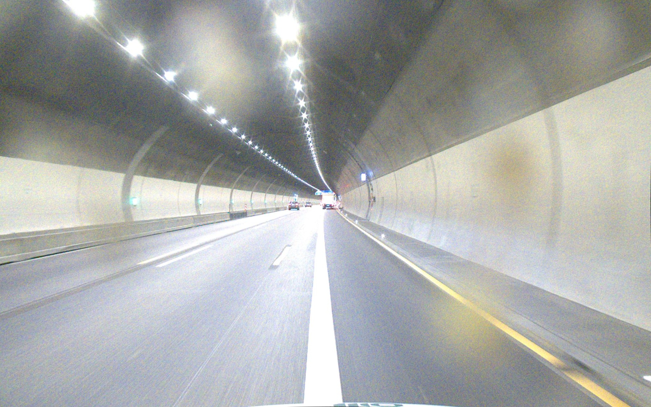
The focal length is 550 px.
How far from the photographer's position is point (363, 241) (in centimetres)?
2201

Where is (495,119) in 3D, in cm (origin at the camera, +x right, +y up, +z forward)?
(364, 170, 1211)

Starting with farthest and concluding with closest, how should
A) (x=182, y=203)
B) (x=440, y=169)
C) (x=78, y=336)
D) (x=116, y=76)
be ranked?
(x=182, y=203) → (x=116, y=76) → (x=440, y=169) → (x=78, y=336)

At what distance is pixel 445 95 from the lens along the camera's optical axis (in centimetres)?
1471

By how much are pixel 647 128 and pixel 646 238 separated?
131cm

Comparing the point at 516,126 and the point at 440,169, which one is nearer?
the point at 516,126

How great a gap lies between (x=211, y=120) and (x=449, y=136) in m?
28.3

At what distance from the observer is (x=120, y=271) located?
11505 mm

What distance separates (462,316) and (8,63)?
58.1ft

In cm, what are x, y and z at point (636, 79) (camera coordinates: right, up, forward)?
(383, 144, 685)

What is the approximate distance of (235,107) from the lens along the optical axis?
39890 mm

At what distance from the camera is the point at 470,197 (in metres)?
15.0

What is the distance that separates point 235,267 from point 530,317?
724 centimetres

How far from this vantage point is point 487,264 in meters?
12.4

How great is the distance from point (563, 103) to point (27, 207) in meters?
22.6

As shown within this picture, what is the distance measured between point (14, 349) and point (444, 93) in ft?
38.5

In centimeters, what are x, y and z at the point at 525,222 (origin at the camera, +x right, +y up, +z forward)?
(384, -42, 1080)

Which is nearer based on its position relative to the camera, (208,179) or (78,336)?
(78,336)

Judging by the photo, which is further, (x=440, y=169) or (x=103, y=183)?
(x=103, y=183)

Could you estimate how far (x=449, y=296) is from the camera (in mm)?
9188

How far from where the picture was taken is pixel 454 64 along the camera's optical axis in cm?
1277

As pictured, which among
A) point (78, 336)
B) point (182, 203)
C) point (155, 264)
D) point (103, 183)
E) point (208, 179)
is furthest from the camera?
point (208, 179)

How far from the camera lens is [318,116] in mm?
38597
